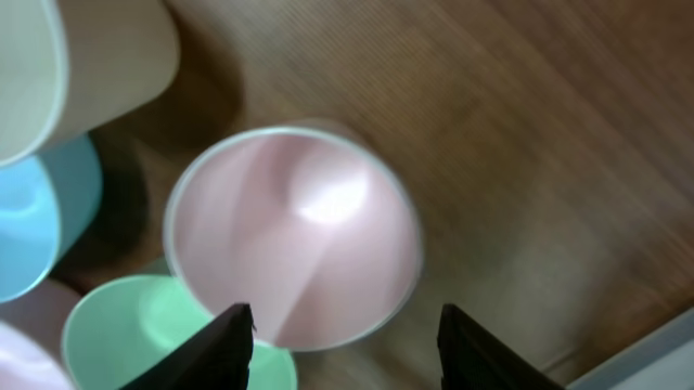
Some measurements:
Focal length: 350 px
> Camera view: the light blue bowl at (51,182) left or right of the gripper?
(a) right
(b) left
(b)
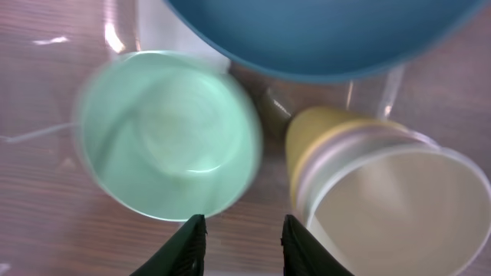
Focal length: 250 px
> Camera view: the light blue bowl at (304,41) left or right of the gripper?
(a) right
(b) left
(a)
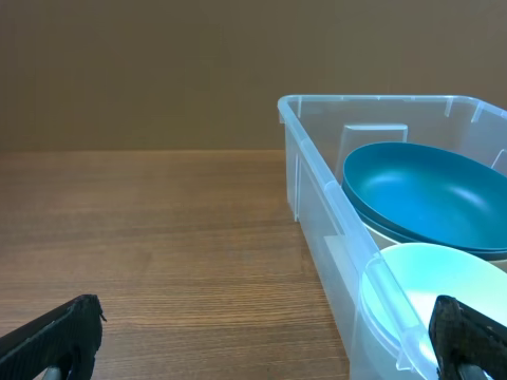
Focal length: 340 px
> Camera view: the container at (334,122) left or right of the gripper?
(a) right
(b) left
(a)
